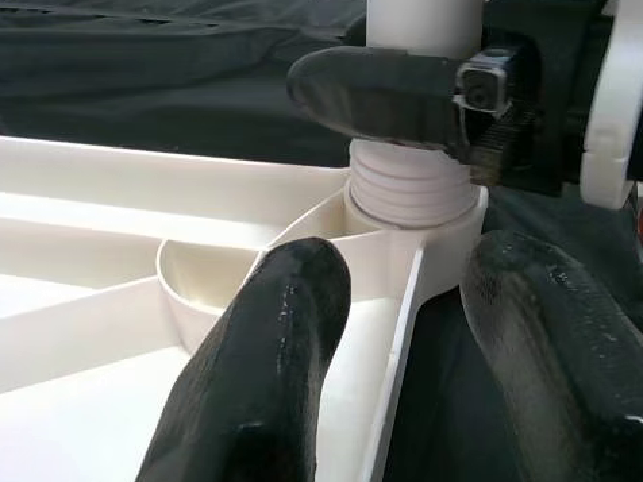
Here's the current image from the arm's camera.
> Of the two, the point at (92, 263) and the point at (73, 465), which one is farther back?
The point at (92, 263)
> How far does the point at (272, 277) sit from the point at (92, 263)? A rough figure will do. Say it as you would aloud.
Eighteen centimetres
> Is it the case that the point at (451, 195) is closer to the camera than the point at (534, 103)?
No
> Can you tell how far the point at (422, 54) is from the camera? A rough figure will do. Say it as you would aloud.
Sixteen centimetres
